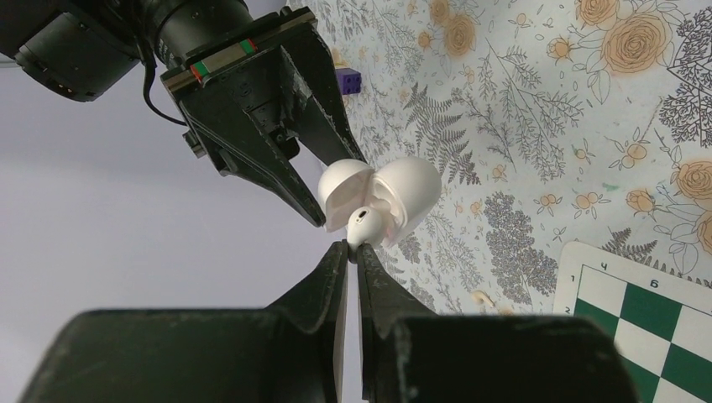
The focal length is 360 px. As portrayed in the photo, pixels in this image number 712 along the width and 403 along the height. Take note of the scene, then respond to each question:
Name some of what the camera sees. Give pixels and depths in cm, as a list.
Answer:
- open charging case (399, 186): 13.3 cm
- earbud (363, 225): 13.7 cm

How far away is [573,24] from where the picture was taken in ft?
0.943

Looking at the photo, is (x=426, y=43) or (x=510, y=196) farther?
(x=426, y=43)

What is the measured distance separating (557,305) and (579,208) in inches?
4.29

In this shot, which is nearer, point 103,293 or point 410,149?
point 410,149

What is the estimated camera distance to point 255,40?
0.171 meters

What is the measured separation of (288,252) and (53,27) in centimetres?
56.1

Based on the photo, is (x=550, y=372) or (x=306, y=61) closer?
(x=550, y=372)

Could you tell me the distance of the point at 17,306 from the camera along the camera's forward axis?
54.7cm

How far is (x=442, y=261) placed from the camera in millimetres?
518

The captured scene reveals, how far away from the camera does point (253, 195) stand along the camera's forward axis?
0.729 metres

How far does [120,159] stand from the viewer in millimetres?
658

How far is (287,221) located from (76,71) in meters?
0.543

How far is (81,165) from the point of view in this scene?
63.2 cm

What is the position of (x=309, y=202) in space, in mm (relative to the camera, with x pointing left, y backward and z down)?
(21, -159, -1)

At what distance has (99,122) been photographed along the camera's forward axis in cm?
66.3

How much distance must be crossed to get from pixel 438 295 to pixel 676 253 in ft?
1.051

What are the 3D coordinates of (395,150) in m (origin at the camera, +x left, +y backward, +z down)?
(-0.057, -0.545, -0.082)
